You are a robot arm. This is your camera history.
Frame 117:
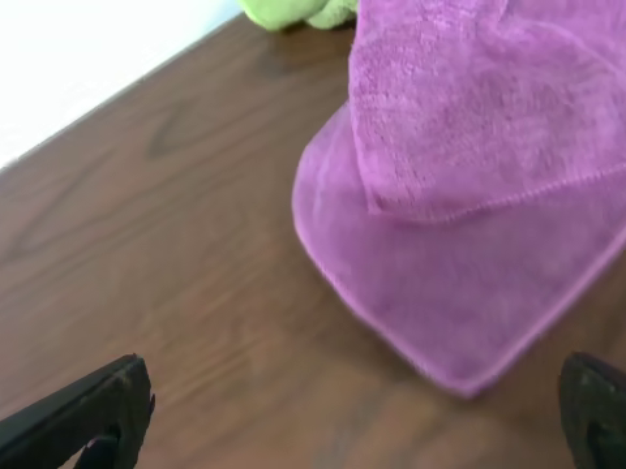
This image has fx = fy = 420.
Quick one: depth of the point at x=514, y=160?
18.5cm
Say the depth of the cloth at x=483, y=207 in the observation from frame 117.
18.8cm
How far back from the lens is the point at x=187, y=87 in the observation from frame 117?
32.7cm
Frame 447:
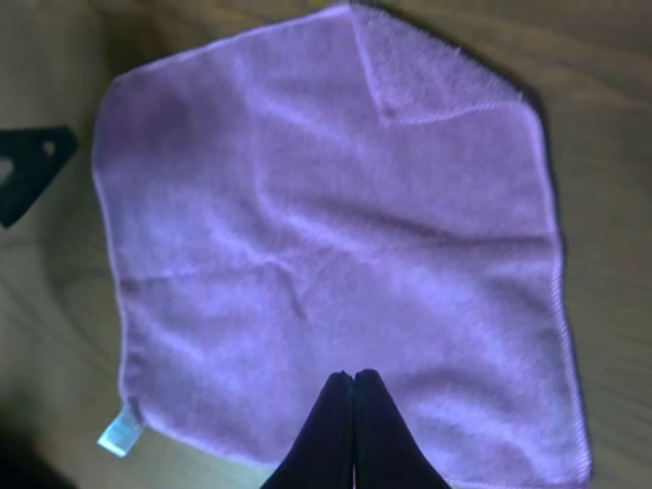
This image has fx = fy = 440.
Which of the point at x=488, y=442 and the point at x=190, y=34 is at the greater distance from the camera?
the point at x=190, y=34
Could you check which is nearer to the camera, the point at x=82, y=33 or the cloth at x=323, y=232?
the cloth at x=323, y=232
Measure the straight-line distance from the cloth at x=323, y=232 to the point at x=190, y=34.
16.8cm
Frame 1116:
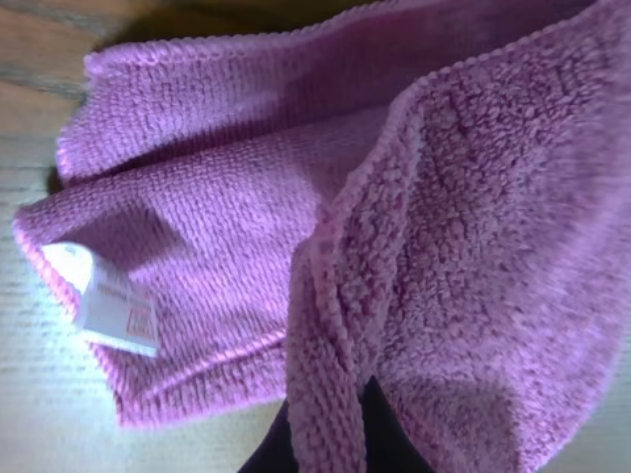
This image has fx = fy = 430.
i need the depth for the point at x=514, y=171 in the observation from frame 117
18.4cm
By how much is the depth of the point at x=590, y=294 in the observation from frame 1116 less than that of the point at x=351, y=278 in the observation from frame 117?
5.2cm
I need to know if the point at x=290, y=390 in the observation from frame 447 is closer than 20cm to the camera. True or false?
false
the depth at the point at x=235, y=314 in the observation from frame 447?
30.0cm
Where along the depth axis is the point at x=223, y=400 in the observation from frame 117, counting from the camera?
20.4cm
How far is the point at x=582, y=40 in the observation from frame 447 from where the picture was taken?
21.2cm
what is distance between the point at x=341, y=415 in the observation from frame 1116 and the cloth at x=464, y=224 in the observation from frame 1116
6.9cm
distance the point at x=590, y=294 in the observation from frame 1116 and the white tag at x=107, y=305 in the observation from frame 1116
15.1cm
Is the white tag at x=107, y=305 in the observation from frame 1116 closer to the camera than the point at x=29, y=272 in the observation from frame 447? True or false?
true
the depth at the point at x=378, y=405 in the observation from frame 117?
17.3cm
